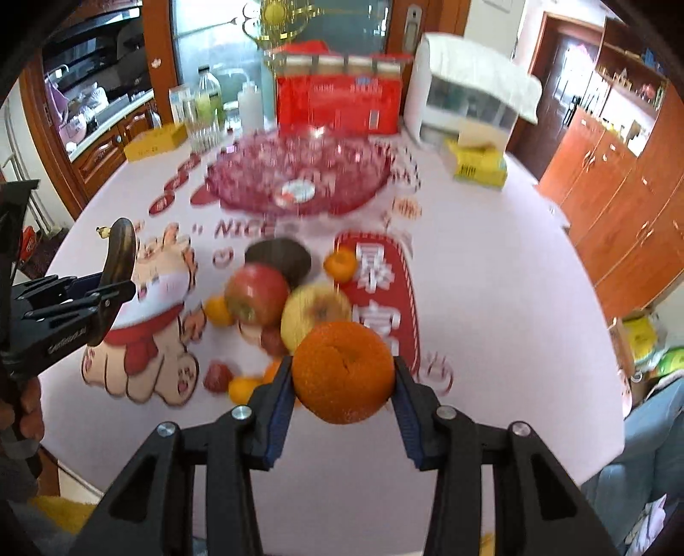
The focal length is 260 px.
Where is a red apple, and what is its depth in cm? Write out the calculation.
Position in the image: (257, 290)
Edges: (245, 324), (267, 266)
Size in the image = sqrt((267 - 245)**2 + (324 - 266)**2) = 62 px
Physical size ~ 5.9 cm
Depth = focal length * physical size / size in the image = 260 * 5.9 / 62 = 24.7 cm
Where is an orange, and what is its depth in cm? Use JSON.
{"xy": [343, 365], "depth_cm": 9.3}
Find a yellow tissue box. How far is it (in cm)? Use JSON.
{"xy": [483, 167], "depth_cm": 42.9}
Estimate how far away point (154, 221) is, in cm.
34.8
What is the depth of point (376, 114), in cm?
48.6
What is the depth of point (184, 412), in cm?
21.2
